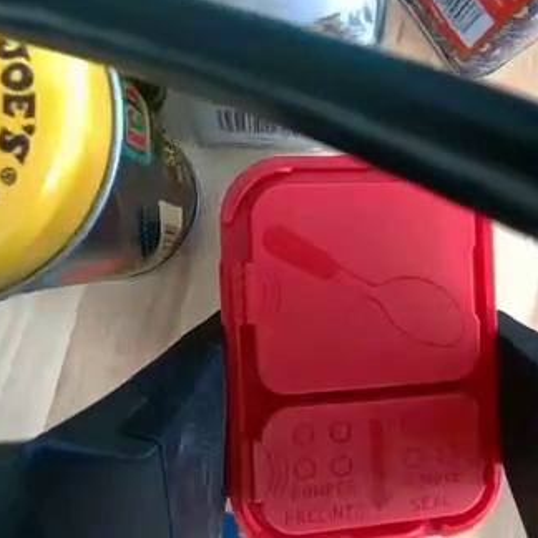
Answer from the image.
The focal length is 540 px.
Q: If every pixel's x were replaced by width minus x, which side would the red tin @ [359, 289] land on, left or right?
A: Left
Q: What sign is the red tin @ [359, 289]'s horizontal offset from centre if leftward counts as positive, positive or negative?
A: Negative
